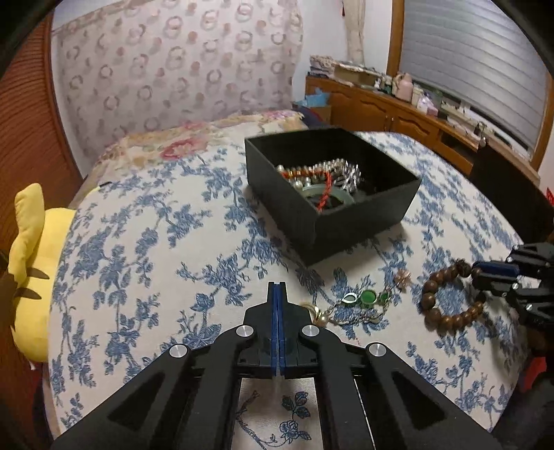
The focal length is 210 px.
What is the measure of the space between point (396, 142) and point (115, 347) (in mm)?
534

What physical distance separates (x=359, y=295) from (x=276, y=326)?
0.294 ft

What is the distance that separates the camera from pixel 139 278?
0.15m

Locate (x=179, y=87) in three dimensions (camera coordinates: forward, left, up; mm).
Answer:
(1386, 851, 1299)

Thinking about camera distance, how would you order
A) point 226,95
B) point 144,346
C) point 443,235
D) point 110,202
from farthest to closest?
point 226,95, point 110,202, point 443,235, point 144,346

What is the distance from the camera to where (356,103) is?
1.40 m

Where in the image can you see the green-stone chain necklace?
(360, 301)

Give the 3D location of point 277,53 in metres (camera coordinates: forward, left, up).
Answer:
(1.476, -0.004, 1.725)

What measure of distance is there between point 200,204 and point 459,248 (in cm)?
30.1

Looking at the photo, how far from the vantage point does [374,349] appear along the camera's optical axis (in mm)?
67

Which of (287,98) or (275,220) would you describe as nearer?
(275,220)

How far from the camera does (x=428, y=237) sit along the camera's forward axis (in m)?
0.19

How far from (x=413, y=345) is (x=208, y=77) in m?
2.12

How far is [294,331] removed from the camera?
84 mm

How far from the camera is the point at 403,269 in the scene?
0.17 metres

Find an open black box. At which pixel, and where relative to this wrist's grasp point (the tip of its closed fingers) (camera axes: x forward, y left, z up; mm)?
(332, 194), offset (73, -56, 76)

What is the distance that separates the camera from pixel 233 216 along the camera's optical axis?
7.94 inches

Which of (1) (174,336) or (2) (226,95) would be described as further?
(2) (226,95)

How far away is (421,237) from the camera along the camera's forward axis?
191 mm
